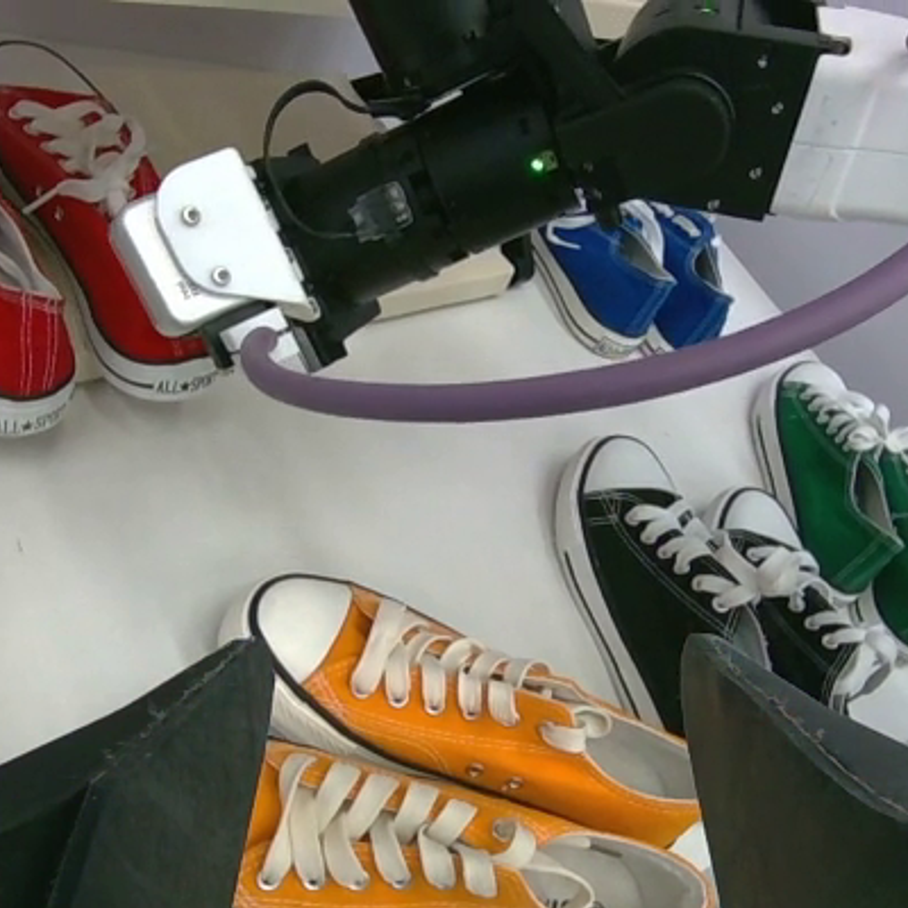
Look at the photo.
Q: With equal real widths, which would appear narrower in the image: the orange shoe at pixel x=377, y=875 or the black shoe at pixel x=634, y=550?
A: the black shoe
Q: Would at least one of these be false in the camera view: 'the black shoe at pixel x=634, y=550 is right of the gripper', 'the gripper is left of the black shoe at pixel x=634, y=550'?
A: no
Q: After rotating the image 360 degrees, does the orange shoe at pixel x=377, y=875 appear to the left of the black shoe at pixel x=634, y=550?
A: yes
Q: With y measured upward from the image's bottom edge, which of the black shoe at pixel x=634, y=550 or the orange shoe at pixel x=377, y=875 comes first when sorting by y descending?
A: the black shoe
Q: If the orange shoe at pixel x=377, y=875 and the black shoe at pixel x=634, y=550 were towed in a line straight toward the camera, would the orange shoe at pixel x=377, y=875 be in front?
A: yes
